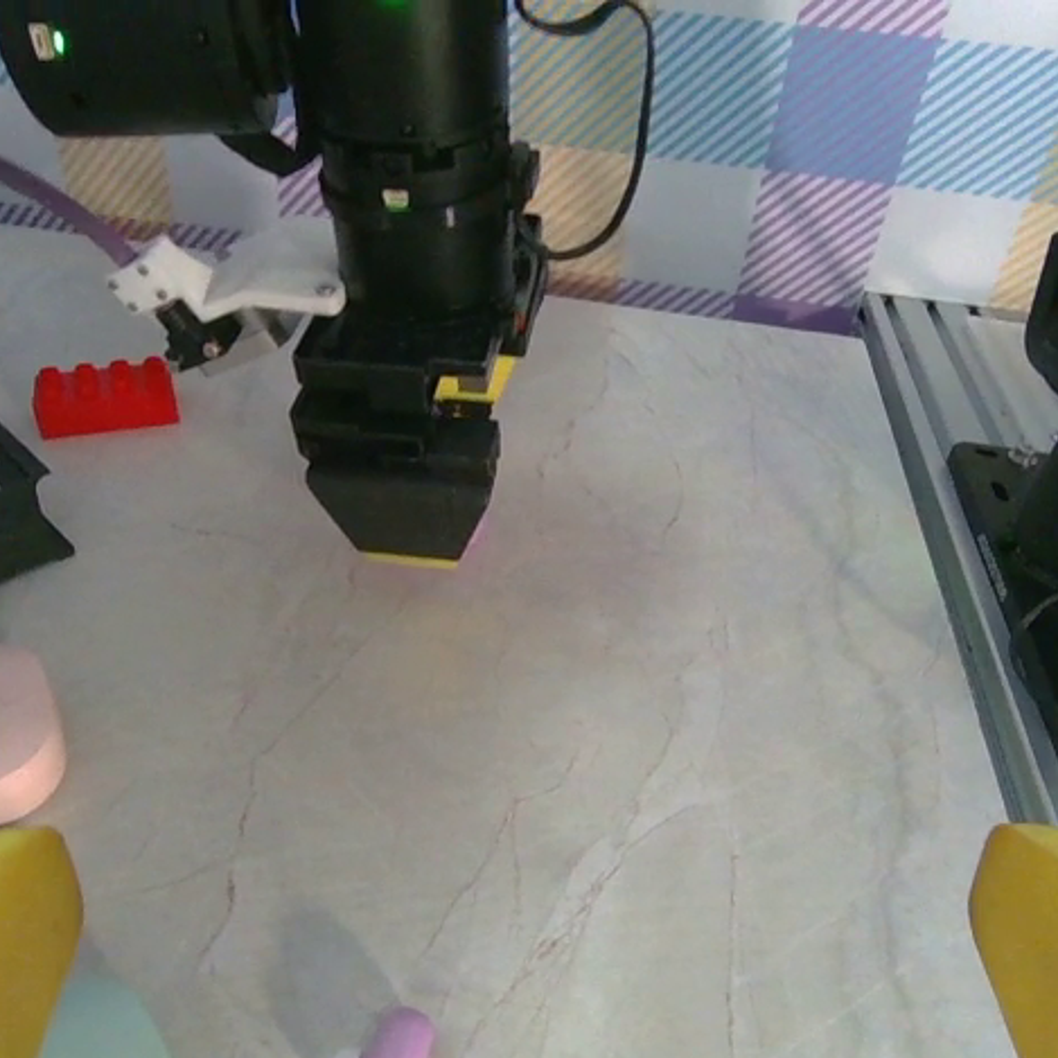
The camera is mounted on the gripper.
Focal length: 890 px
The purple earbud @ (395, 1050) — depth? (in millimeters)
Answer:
roughly 210 millimeters
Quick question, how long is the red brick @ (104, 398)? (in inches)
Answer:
roughly 2.6 inches
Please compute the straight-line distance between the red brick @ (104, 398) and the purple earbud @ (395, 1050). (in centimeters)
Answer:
roughly 33.5 centimeters
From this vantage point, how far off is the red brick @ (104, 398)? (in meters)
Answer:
roughly 0.426 meters
